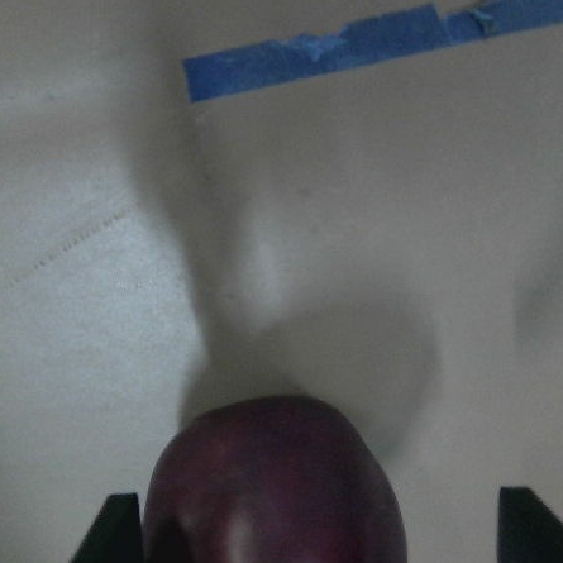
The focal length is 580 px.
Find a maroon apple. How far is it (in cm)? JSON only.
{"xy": [271, 500], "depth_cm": 14.1}
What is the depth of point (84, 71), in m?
0.138
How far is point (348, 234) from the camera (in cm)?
15.9
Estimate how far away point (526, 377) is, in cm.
18.3
